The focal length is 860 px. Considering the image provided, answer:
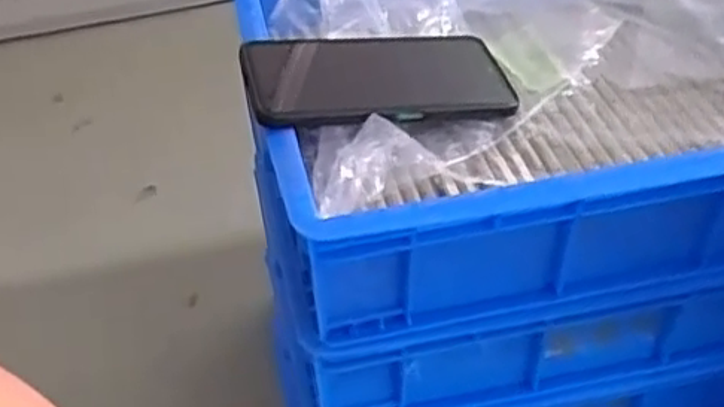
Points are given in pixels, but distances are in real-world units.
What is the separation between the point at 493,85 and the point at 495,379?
0.199 m

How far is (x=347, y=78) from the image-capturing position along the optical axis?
1.896ft

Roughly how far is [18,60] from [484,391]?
0.917 metres

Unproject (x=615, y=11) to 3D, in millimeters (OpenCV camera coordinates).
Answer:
(169, -129, 581)

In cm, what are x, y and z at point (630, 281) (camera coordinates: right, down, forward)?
(16.3, 4.6, 53.8)

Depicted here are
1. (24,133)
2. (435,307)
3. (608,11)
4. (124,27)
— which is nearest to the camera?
(435,307)

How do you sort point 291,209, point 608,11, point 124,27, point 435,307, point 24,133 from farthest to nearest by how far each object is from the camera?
point 124,27
point 24,133
point 608,11
point 435,307
point 291,209

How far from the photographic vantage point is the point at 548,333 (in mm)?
563

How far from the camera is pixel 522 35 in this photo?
60.9cm

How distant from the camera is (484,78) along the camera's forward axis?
595 mm

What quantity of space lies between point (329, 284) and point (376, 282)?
0.086 ft

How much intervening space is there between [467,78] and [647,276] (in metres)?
0.174

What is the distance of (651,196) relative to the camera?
48.1 cm

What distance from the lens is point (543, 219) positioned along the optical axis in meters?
0.474

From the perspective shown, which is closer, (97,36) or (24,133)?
(24,133)

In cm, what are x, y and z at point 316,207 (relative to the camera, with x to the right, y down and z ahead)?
(-2.5, 0.2, 46.4)

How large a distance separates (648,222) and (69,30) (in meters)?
1.097

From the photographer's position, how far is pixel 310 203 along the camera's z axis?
1.492 feet

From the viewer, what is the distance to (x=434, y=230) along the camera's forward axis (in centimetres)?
45.7

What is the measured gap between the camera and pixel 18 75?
119.2 centimetres

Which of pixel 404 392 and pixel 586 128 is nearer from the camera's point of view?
pixel 586 128

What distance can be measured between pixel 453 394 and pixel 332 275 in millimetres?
172

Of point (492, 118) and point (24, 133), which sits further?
point (24, 133)
